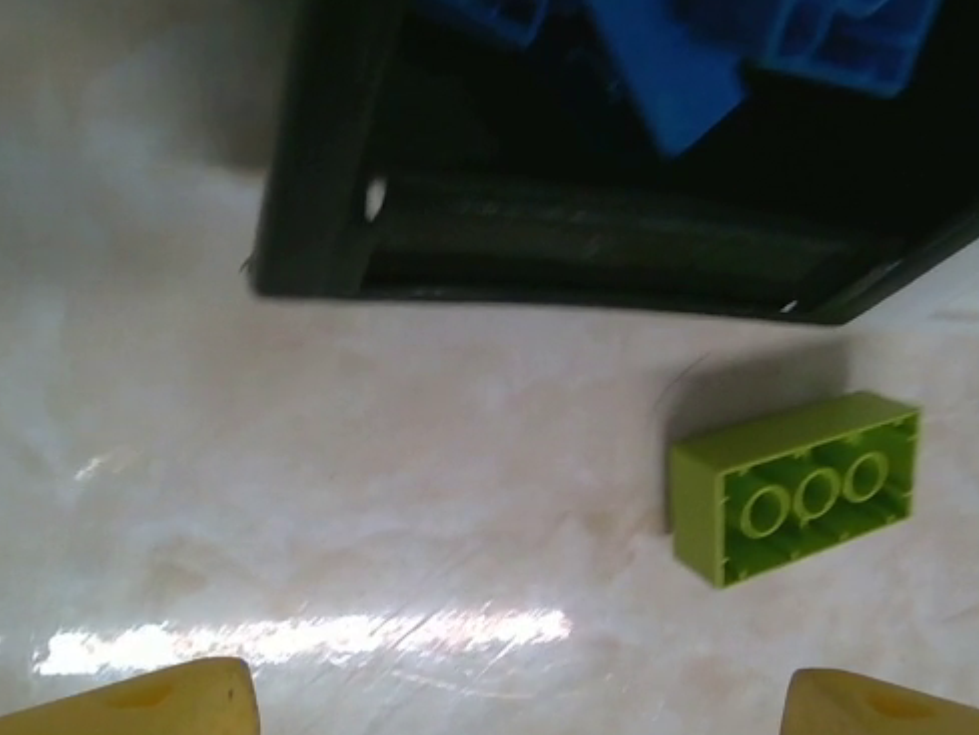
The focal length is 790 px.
Wider than 2 cm? I mean the long lime green brick seen at (775,489).
1) No
2) Yes
-> 2)
Sanity check: how long is the long lime green brick seen at (775,489) really?
1) 7 cm
2) 4 cm
-> 1)
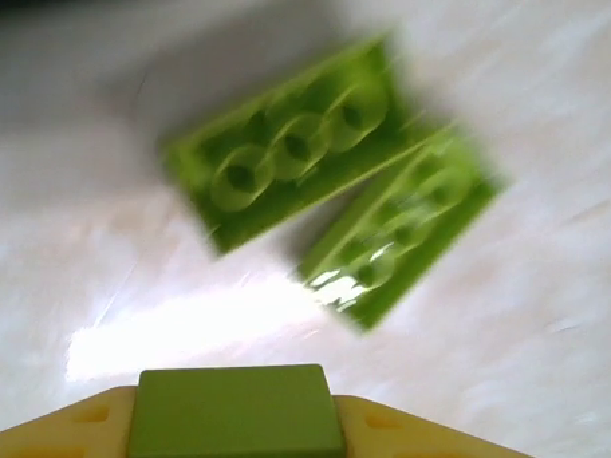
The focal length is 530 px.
Wider than 1 cm? I mean the green brick seen at (314,135).
1) No
2) Yes
-> 2)
Sanity check: how long is the green brick seen at (314,135) really?
1) 24 cm
2) 15 cm
3) 9 cm
4) 6 cm
-> 4)
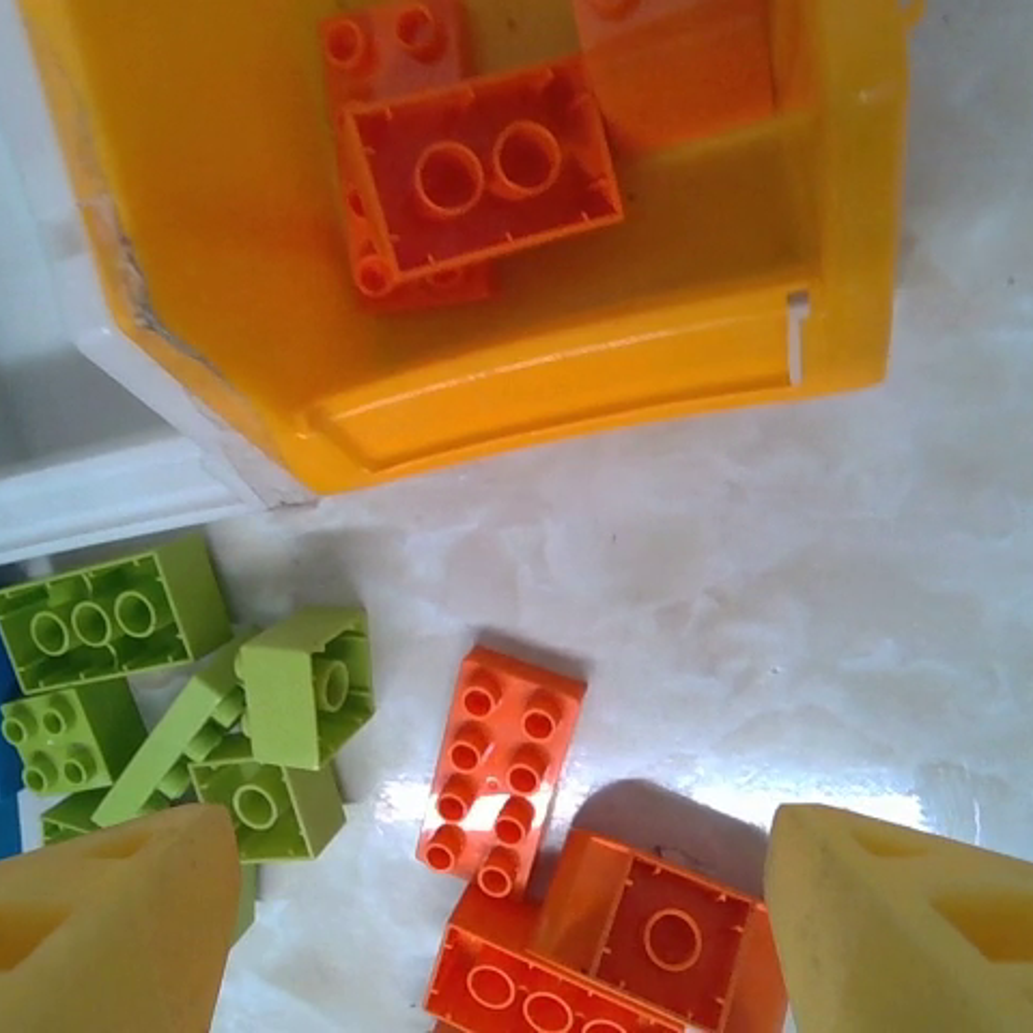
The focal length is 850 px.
Wider than 7 cm? I mean the orange lego seen at (513,715).
1) Yes
2) No
-> 2)
